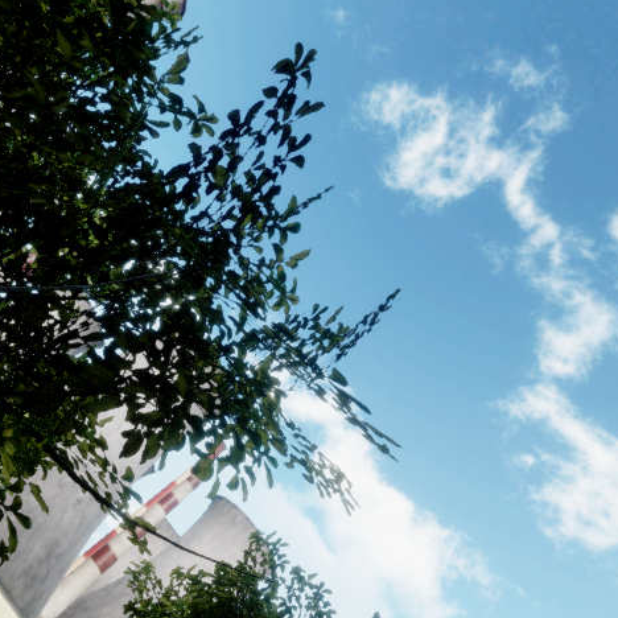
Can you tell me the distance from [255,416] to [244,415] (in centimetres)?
83

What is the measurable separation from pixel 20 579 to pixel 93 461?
72868 mm

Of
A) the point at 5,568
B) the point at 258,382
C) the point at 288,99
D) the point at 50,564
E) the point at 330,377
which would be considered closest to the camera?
the point at 330,377

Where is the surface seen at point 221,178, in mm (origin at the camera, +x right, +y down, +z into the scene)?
(-1128, -1651, 5182)

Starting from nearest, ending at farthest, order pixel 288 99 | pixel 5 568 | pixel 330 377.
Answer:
pixel 330 377 → pixel 288 99 → pixel 5 568

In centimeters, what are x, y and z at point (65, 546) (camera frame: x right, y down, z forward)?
(-3653, 3507, 6349)

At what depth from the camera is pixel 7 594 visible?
54448 mm

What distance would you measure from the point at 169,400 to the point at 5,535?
71.8 m

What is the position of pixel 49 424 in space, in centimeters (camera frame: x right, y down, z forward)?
(-217, 95, 347)

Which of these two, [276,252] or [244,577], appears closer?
[276,252]

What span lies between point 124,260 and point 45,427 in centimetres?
154

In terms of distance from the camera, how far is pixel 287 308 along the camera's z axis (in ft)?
16.7

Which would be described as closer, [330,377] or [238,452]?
[330,377]

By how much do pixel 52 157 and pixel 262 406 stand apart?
13.2ft

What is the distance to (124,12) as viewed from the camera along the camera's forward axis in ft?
8.81

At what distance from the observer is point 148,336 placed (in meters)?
3.21

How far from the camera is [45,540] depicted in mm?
59876

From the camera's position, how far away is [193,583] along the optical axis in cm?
1167

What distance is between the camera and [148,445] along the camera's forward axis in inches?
157

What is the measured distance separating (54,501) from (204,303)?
242 feet

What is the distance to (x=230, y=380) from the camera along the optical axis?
2.92 m

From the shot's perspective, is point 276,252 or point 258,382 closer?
point 258,382

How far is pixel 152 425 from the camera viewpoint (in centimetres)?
210
